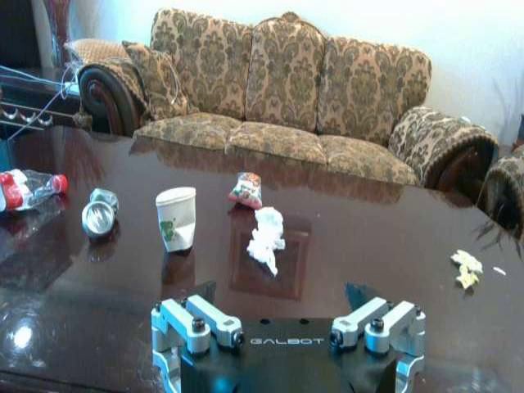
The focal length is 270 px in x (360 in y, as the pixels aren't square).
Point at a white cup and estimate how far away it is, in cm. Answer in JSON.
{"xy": [175, 202], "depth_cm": 47.5}
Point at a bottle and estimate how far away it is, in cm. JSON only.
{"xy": [24, 188], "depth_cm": 53.1}
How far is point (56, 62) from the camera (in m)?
2.110
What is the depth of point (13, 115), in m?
1.579
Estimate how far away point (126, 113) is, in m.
1.457
